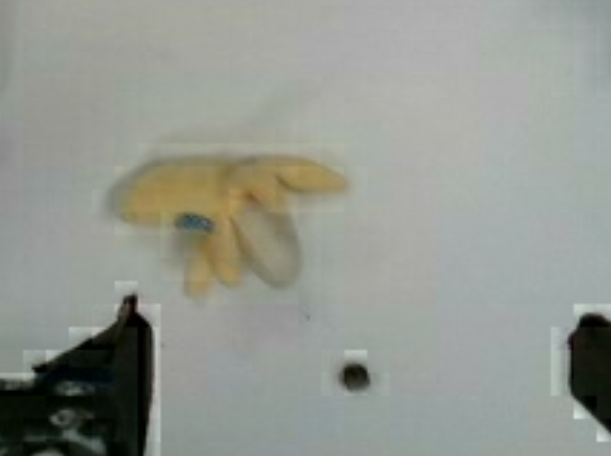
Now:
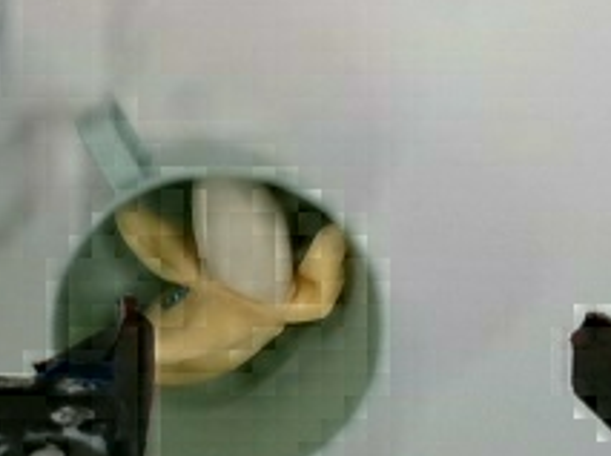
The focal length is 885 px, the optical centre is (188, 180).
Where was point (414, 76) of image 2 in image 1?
out of view
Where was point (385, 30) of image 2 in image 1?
out of view
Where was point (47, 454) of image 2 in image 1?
on the gripper
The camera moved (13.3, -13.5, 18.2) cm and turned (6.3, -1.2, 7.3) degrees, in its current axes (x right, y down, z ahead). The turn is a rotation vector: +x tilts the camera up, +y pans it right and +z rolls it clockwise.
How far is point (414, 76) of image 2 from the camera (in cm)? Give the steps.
In image 1: out of view, so can't triangulate
Estimated depth ≈ 38.3 cm
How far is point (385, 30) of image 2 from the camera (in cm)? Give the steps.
In image 1: out of view, so can't triangulate
Estimated depth ≈ 38.5 cm
